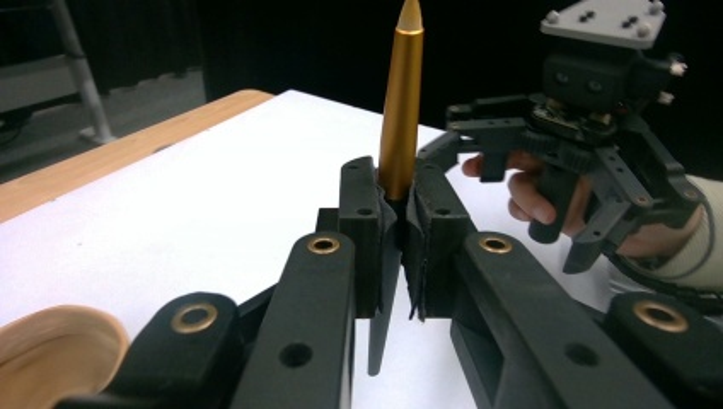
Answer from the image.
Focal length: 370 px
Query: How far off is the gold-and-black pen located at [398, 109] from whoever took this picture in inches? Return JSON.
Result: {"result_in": 3.7}
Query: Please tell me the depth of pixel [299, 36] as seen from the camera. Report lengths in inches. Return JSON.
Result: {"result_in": 44.0}
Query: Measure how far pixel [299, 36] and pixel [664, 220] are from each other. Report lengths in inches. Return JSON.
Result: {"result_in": 44.1}
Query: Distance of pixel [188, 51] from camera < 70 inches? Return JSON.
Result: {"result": false}
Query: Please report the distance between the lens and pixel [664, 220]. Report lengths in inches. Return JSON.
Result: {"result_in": 7.1}
